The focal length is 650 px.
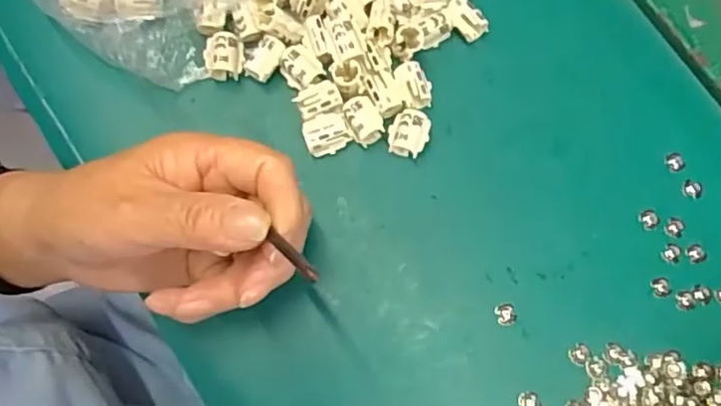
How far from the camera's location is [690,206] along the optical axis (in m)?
0.329

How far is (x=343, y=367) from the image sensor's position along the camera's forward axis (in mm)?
314

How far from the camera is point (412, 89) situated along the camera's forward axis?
1.093ft

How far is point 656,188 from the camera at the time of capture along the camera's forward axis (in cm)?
33.2

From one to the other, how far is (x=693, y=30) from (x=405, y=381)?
0.240m

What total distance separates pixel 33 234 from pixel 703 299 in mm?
318

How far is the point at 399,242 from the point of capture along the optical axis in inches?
12.71

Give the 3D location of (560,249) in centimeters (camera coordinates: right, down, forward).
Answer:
(10.2, 2.3, 32.4)

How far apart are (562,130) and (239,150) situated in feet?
0.567

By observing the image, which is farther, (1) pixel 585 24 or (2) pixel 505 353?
(1) pixel 585 24

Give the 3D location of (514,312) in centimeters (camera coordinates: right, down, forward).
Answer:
(7.6, 5.4, 31.6)

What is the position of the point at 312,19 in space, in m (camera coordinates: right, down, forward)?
(-0.025, -0.095, 0.340)

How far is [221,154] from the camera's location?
0.885 feet

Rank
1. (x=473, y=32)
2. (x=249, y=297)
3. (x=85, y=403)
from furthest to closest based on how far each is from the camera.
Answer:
(x=473, y=32) → (x=85, y=403) → (x=249, y=297)

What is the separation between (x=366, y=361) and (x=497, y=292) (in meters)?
0.073

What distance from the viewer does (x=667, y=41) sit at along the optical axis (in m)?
0.344

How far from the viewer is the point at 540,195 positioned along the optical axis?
0.330 meters

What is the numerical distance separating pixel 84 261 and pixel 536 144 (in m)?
0.225

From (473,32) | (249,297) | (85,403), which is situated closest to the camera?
(249,297)

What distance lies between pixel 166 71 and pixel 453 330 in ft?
0.656

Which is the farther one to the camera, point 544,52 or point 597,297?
point 544,52

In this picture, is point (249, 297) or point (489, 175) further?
point (489, 175)

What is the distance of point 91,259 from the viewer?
279 millimetres
